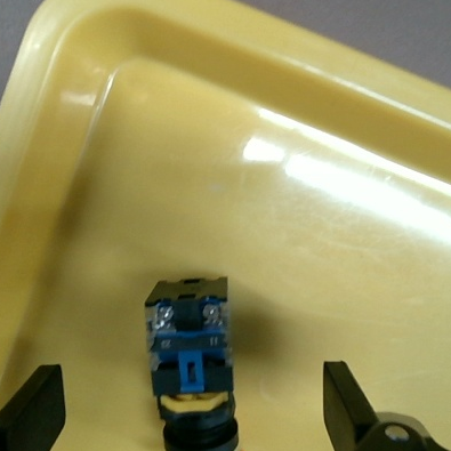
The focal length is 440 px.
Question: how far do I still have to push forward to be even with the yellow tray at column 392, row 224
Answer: 2.4 centimeters.

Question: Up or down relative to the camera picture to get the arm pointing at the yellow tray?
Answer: Direction: up.

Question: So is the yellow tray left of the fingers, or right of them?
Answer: From what I can see, right.

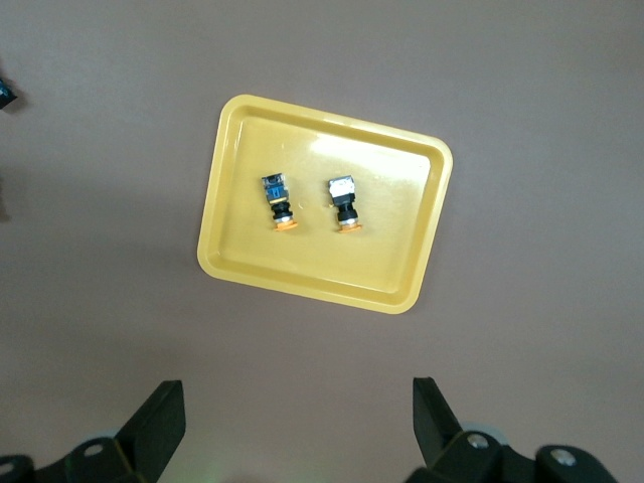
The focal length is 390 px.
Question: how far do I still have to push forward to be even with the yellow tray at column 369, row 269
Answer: 43.5 centimeters.

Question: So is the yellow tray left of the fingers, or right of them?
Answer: From what I can see, right.

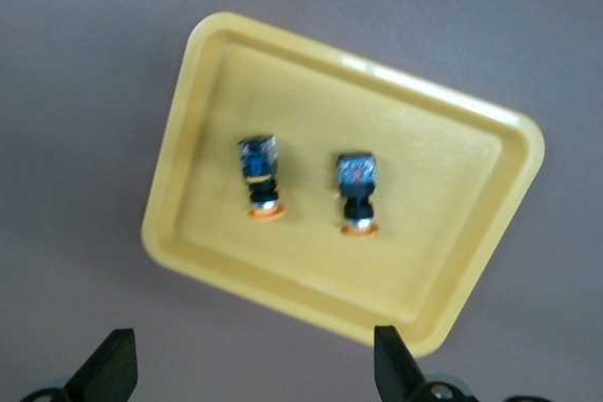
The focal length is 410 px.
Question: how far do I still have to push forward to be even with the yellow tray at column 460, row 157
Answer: 22.7 centimeters.

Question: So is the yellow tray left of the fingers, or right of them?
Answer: From what I can see, right.

